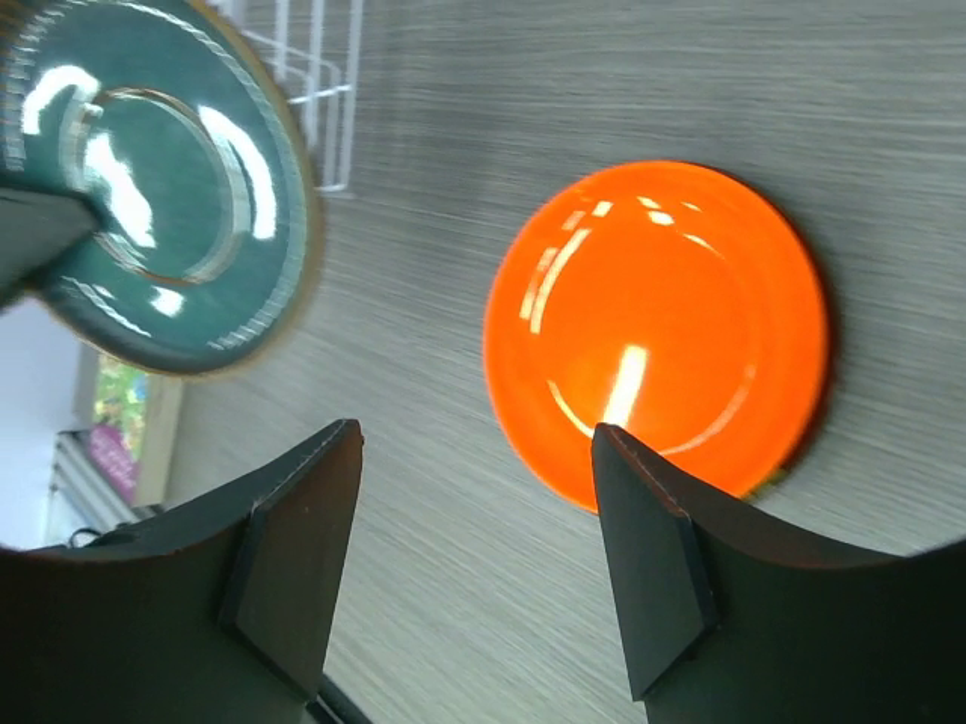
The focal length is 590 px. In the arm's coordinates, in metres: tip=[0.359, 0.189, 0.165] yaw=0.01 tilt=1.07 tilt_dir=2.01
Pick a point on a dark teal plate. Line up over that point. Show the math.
Dark teal plate: at (142, 109)
Spot straight below the gripper: (665, 417)
Offset right in the picture ≈ -0.118 m
Offset up in the picture ≈ 0.106 m
Picture right, in the arm's axes = (cos(yaw), sin(yaw)) = (cos(0.01), sin(0.01)) = (1.000, 0.010)
Picture up, in the arm's axes = (-sin(yaw), cos(yaw)) = (-0.010, 1.000)
Move = offset right * picture right + offset up * picture up = -0.118 * (1.000, 0.010) + 0.106 * (-0.010, 1.000) = (-0.119, 0.105) m
New position = tip + move = (0.359, 0.189) + (-0.119, 0.105) = (0.240, 0.294) m
Distance to move = sqrt((-0.119)^2 + 0.105^2) = 0.159 m
Lined up before moving (within 0.02 m)? 0.159 >= 0.02, so no
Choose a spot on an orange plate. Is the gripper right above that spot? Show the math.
Orange plate: at (655, 309)
Spot straight below the gripper: (665, 417)
Offset right in the picture ≈ -0.003 m
Offset up in the picture ≈ 0.047 m
Picture right, in the arm's axes = (cos(yaw), sin(yaw)) = (cos(0.01), sin(0.01)) = (1.000, 0.010)
Picture up, in the arm's axes = (-sin(yaw), cos(yaw)) = (-0.010, 1.000)
Move = offset right * picture right + offset up * picture up = -0.003 * (1.000, 0.010) + 0.047 * (-0.010, 1.000) = (-0.003, 0.047) m
New position = tip + move = (0.359, 0.189) + (-0.003, 0.047) = (0.356, 0.236) m
Distance to move = sqrt((-0.003)^2 + 0.047^2) = 0.047 m
Lined up (within 0.02 m)? 0.047 >= 0.02, so no
